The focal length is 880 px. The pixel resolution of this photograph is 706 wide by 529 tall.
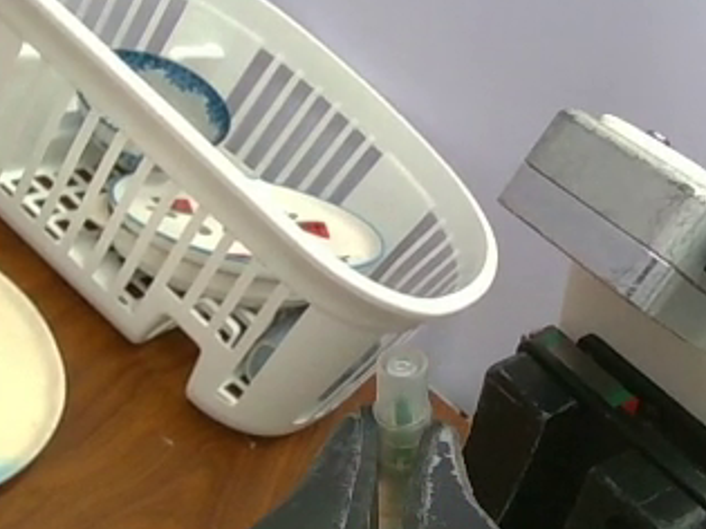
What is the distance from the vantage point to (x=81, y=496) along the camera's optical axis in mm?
481

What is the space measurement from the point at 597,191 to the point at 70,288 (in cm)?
50.3

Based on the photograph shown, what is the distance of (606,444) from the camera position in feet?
0.58

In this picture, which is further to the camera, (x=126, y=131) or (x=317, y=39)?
(x=317, y=39)

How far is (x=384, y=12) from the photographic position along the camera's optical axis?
2.554 ft

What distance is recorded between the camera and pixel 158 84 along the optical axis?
737mm

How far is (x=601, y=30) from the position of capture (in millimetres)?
717

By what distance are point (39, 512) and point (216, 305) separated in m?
0.15

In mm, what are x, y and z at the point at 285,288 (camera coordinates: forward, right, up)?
(509, -37, -14)

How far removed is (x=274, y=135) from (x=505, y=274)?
9.74 inches

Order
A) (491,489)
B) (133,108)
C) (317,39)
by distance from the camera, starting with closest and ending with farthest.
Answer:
1. (491,489)
2. (133,108)
3. (317,39)

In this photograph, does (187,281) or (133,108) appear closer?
(133,108)

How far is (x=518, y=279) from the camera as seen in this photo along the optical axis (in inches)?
31.31

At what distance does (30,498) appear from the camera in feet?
1.51

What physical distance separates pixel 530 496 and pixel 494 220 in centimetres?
61.6

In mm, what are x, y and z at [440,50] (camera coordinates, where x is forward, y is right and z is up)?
(770, 78, 187)

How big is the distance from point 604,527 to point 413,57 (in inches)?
25.86

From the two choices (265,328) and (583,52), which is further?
(583,52)

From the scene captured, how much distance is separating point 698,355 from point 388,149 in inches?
24.80

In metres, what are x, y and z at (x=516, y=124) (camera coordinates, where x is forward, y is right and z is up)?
(0.763, 0.144, 0.123)

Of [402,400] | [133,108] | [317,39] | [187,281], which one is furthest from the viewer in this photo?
[317,39]

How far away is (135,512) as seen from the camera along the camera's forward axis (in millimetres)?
493

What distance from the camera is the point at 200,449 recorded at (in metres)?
0.56
